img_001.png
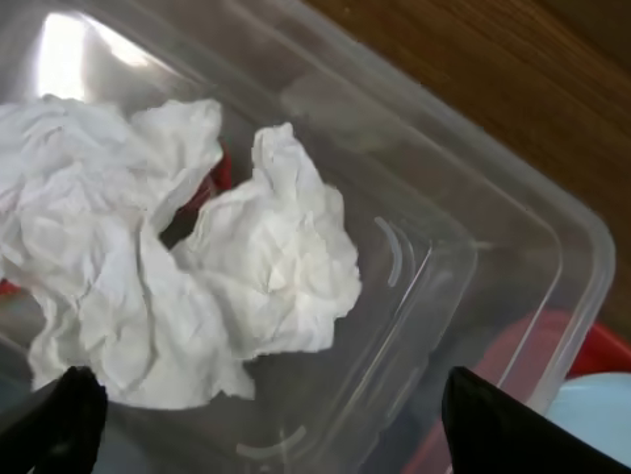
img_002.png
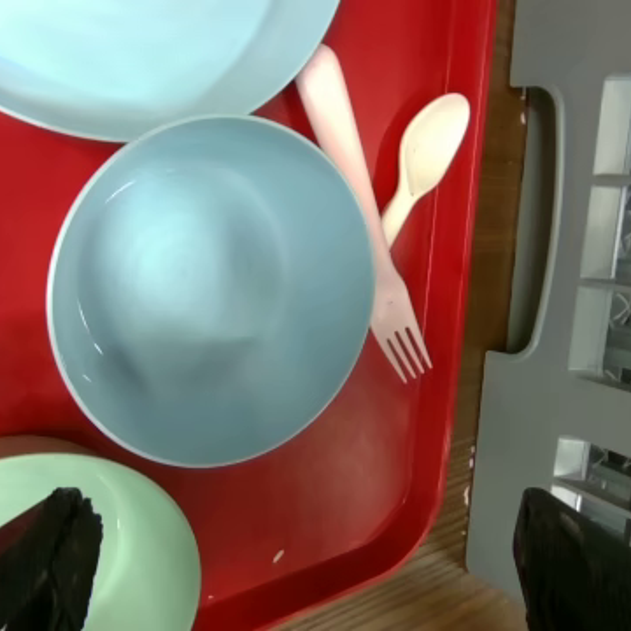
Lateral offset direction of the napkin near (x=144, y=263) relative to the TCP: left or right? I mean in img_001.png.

Left.

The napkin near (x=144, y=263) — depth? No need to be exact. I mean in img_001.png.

194 mm.

